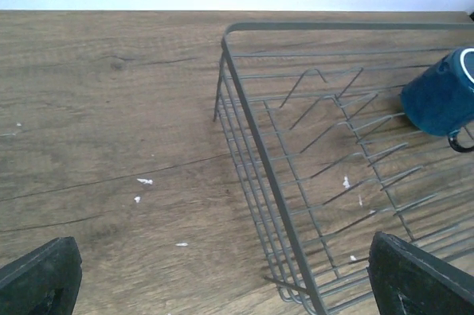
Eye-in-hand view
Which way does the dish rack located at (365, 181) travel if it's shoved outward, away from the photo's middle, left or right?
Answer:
right
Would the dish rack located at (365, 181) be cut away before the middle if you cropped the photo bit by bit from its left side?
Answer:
no
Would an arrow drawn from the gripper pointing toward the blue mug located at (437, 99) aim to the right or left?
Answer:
right
